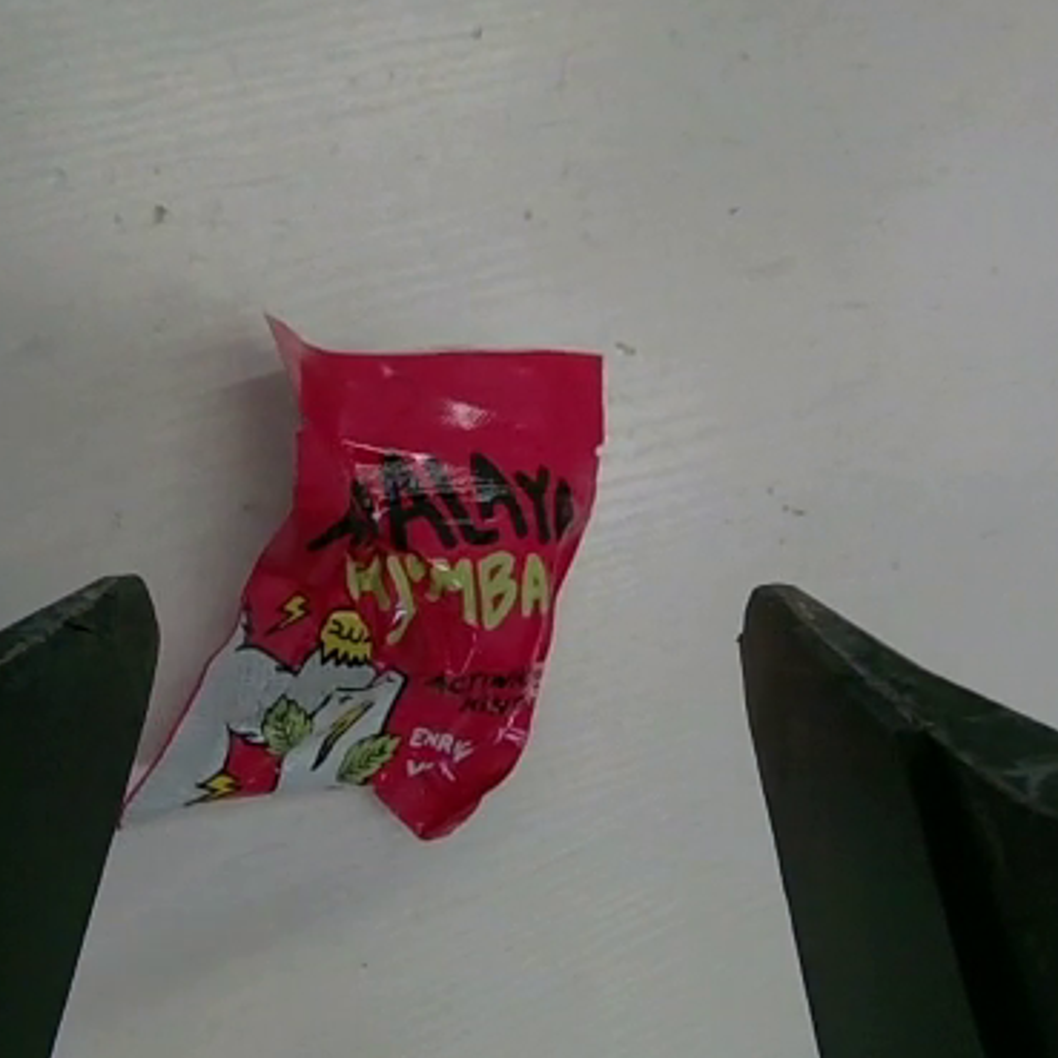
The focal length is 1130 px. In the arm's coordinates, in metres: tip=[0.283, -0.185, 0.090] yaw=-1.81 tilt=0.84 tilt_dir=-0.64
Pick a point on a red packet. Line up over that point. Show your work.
Red packet: at (405, 615)
Where the gripper would land: (354, 553)
Error right in the picture ≈ 0.010 m
Error up in the picture ≈ -0.012 m
Picture right, in the arm's axes = (cos(yaw), sin(yaw)) = (cos(-1.81), sin(-1.81)) = (-0.237, -0.972)
Picture up, in the arm's axes = (-sin(yaw), cos(yaw)) = (0.972, -0.237)
Move = error right * picture right + error up * picture up = 0.010 * (-0.237, -0.972) + (-0.012) * (0.972, -0.237) = (-0.014, -0.007) m
Goal = tip + move = (0.283, -0.185) + (-0.014, -0.007) = (0.269, -0.192) m
Length of the move = sqrt((-0.014)^2 + (-0.007)^2) = 0.016 m
Lined up to begin with (within 0.02 m)? 0.016 < 0.02, so yes
